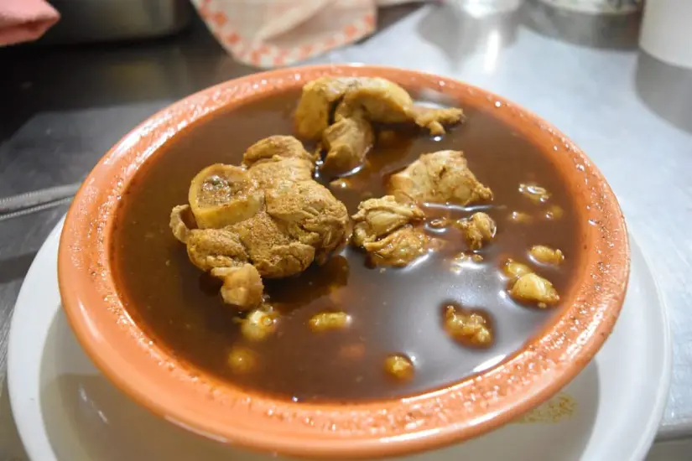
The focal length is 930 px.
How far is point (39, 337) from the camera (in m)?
0.342
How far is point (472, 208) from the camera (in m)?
0.355
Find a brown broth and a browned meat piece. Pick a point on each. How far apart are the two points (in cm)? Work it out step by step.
Brown broth: pixel (347, 273), depth ≈ 33.0 cm
Browned meat piece: pixel (259, 223), depth ≈ 32.9 cm
Difference across the image ≈ 3.6 cm
Depth difference = 33.0 − 32.9 = 0.1 cm
Total distance = √(difference across the image² + depth difference²) = √(3.6² + 0.1²) = 3.6 cm
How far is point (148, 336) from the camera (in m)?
0.308
